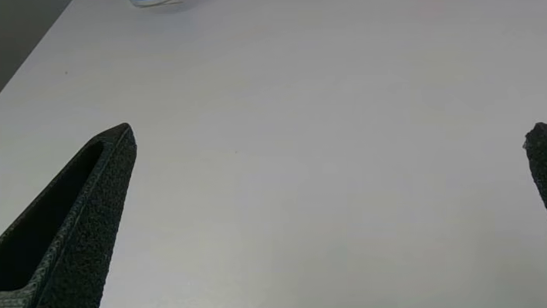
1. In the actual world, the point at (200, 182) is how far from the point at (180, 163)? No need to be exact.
3 centimeters
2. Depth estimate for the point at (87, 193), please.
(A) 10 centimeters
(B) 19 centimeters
(A) 10 centimeters
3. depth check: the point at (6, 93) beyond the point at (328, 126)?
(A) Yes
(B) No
(A) Yes
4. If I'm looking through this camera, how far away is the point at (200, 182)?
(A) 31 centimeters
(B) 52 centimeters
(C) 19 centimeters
(A) 31 centimeters
